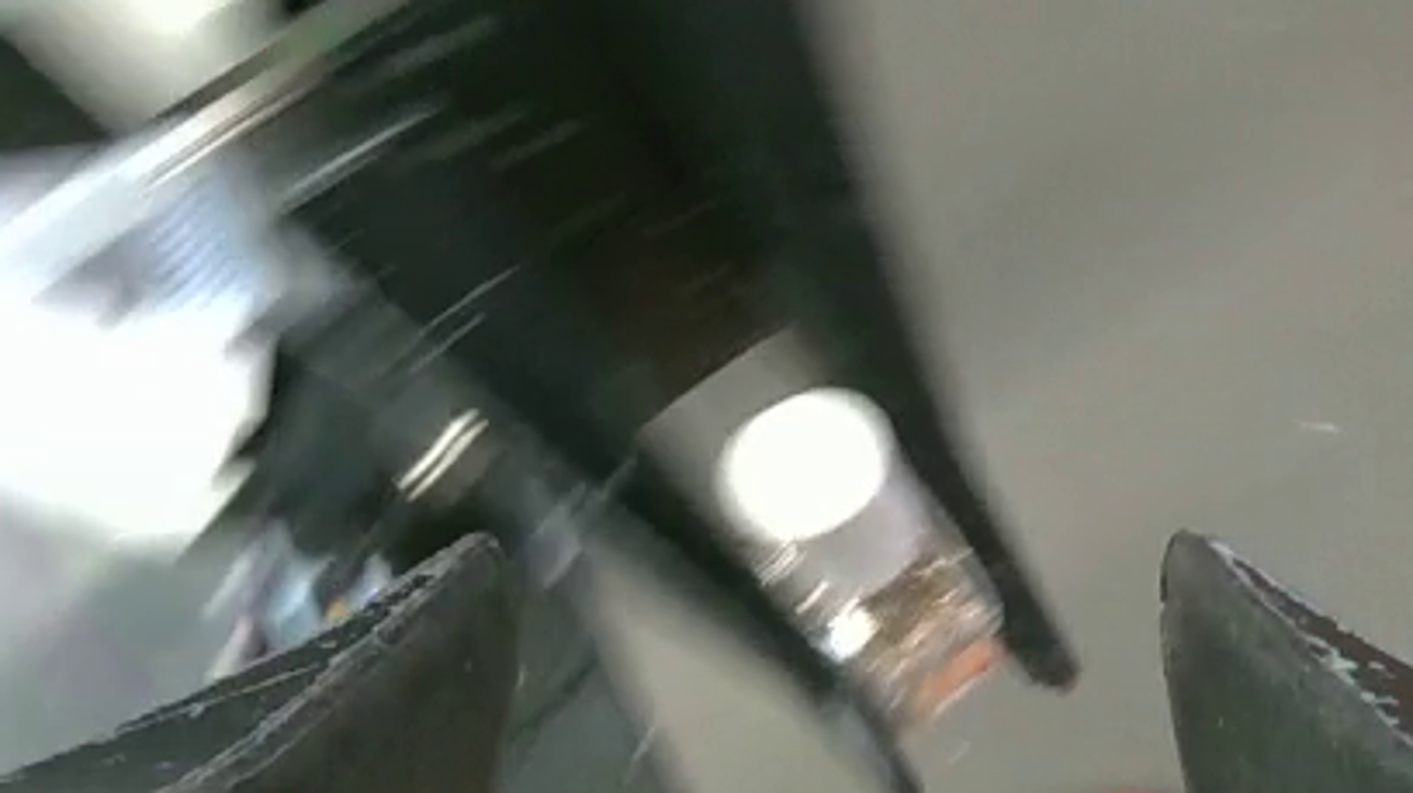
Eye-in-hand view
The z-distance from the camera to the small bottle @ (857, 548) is fifteen centimetres.
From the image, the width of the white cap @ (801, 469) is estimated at two centimetres.
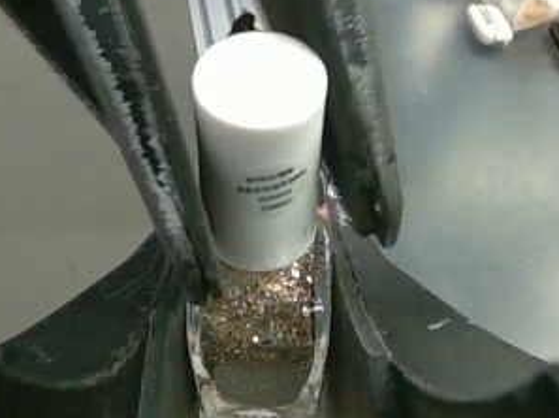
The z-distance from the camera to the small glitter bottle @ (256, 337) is ten centimetres.
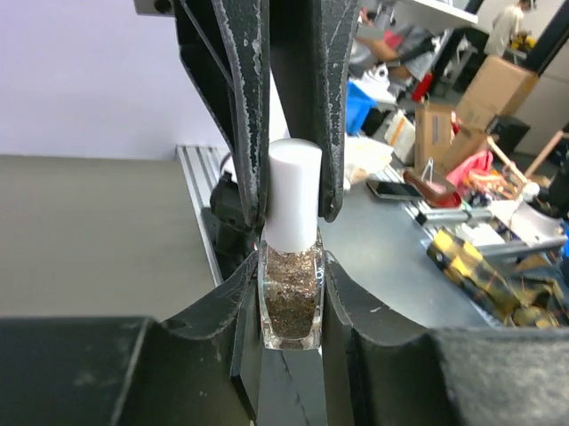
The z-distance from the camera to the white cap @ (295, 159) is nine centimetres.
